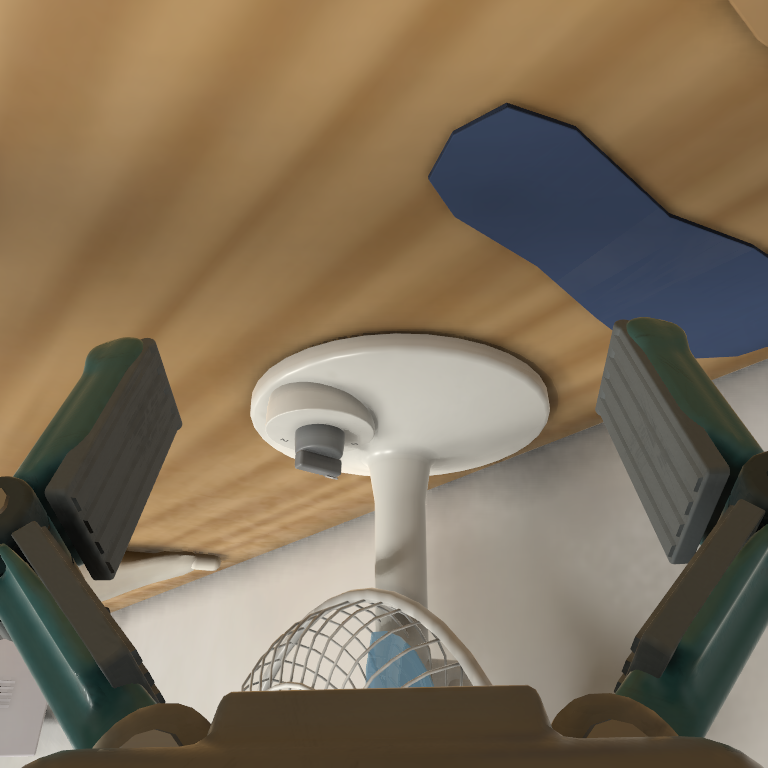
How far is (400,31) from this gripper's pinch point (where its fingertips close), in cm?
12.8

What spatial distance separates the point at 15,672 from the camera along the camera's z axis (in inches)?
49.63

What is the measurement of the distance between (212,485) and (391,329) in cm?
32.2

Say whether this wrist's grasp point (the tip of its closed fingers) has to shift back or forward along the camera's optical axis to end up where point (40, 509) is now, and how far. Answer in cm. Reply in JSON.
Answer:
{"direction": "back", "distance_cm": 4.0}

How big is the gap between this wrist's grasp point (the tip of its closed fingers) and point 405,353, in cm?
21.1

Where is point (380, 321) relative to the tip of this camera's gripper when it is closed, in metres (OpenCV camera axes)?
(-0.002, -0.033, 0.207)

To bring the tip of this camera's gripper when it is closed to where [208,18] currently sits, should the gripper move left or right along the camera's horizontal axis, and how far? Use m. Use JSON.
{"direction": "left", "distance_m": 0.056}

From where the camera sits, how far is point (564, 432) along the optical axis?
1.569ft

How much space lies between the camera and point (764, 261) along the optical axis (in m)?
0.293

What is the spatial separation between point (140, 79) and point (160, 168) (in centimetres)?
4.0

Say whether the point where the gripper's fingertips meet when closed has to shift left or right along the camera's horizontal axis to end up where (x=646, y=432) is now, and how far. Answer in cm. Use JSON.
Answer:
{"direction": "right", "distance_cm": 4.8}

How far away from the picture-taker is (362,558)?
662 millimetres

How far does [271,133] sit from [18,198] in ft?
0.391

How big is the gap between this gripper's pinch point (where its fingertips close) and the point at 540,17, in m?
0.137

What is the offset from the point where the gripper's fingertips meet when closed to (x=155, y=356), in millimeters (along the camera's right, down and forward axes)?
(-48, -3, -8)

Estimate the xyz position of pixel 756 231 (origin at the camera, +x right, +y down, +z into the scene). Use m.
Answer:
(0.171, -0.070, 0.279)

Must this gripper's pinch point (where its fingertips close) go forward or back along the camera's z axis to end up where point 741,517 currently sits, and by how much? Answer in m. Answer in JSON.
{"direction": "back", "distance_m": 0.051}

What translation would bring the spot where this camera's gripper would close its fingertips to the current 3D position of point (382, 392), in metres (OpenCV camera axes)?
(-0.001, 0.008, 0.232)

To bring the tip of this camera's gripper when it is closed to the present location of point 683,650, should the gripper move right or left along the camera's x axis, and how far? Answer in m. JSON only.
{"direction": "right", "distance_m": 0.035}

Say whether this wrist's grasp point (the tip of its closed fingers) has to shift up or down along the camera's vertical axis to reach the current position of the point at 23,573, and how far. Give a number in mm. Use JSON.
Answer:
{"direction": "down", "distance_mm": 29}
